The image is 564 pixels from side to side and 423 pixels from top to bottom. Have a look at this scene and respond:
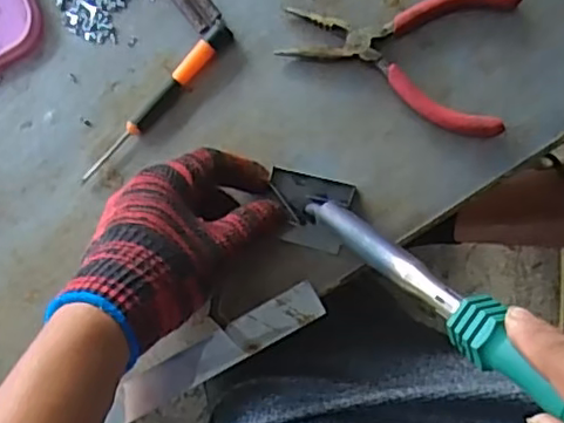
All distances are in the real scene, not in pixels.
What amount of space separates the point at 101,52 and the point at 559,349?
363 mm

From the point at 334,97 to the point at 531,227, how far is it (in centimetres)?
31.7

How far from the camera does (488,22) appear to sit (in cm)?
45.9

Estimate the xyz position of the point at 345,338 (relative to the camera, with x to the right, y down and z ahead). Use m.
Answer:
(0.047, 0.093, 0.516)

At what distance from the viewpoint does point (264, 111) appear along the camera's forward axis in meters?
0.477

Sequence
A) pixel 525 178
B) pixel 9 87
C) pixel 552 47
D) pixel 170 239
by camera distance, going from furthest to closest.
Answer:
pixel 525 178 → pixel 9 87 → pixel 552 47 → pixel 170 239

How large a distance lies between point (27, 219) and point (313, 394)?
0.768 ft

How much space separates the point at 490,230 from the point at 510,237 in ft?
0.066

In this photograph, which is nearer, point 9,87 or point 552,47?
point 552,47

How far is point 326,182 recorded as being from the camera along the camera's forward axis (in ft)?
1.532

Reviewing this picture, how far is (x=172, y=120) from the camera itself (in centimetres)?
48.4

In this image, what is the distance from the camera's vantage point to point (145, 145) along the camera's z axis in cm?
48.6

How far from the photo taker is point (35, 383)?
1.025 feet

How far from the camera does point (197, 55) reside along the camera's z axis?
47.0 cm

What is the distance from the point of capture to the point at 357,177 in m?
0.463

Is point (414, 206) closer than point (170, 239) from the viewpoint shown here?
No

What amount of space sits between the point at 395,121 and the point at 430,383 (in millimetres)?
176

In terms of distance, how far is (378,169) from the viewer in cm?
46.1

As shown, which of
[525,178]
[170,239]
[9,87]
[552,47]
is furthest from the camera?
[525,178]

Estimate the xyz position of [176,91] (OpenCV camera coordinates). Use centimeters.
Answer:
(-7.3, -8.2, 48.2)

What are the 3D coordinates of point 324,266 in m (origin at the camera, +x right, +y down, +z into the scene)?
(0.028, 0.037, 0.468)

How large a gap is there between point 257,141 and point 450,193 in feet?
0.432

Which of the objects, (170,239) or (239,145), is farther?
(239,145)
